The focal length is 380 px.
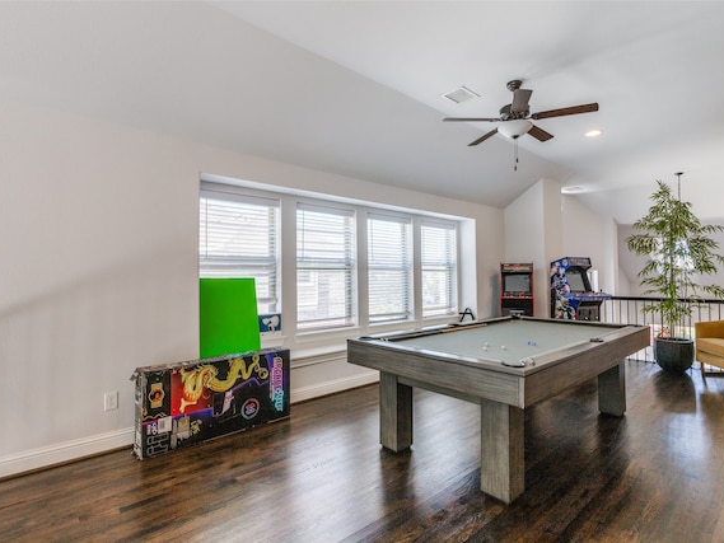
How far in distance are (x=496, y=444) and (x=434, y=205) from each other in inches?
148

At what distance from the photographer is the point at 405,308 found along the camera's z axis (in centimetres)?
551

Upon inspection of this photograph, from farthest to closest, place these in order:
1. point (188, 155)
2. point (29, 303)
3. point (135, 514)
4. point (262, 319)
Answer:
1. point (262, 319)
2. point (188, 155)
3. point (29, 303)
4. point (135, 514)

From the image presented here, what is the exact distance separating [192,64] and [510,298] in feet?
16.6

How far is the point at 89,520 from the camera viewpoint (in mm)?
2103

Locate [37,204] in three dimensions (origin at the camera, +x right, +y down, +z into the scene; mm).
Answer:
(-2209, -460, 2700)

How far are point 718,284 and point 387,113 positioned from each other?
907cm

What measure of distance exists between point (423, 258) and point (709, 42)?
374 centimetres

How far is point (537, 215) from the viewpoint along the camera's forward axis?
19.7ft

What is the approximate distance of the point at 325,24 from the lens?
2.54 metres

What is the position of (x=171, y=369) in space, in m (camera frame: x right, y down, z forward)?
(-1.42, 0.73, 2.92)

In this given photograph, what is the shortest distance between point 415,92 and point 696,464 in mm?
3539

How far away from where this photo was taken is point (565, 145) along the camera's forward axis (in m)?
4.76

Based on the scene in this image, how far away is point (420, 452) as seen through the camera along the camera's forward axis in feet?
9.09

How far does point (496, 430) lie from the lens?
86.0 inches

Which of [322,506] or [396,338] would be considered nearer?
[322,506]

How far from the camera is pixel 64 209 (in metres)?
2.79

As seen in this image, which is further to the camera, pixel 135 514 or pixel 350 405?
pixel 350 405

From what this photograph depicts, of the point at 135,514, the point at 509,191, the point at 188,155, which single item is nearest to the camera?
the point at 135,514

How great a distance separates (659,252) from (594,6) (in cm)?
404

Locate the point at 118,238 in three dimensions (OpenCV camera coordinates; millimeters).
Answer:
(-1842, -251, 2985)

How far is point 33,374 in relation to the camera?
267 cm
